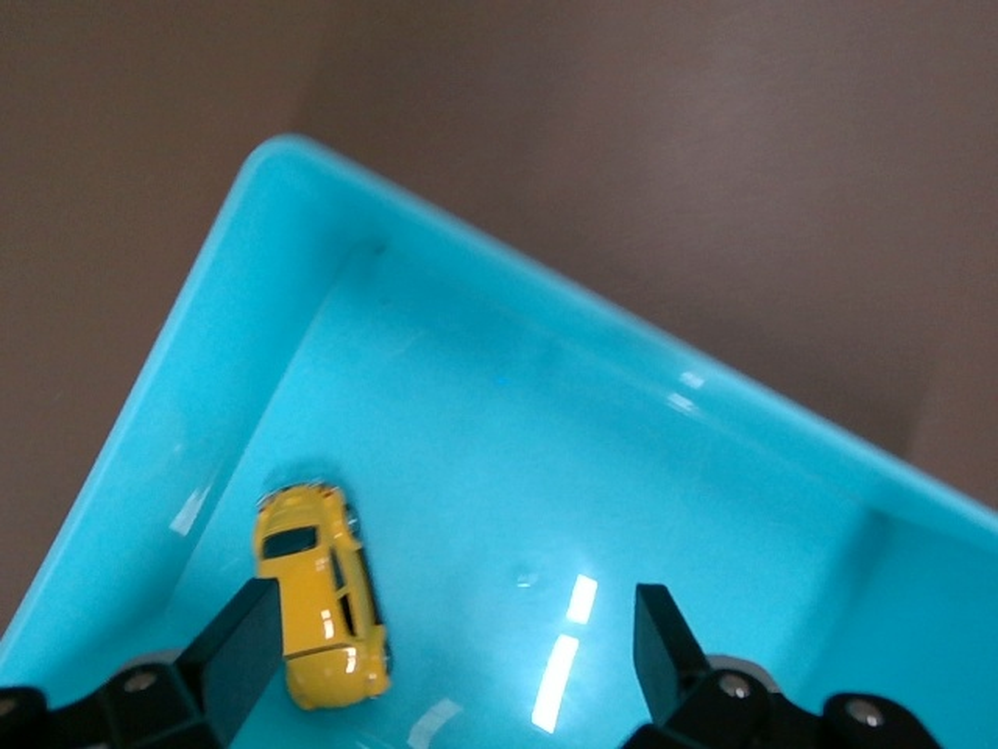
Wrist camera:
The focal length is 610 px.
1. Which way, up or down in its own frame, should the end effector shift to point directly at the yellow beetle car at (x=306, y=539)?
Down.
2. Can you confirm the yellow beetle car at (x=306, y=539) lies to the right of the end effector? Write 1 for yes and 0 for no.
0
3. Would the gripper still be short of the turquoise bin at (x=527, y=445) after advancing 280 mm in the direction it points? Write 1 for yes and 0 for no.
0
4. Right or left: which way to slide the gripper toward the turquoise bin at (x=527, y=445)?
Right.
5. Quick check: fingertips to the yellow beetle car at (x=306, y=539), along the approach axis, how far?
105 mm.
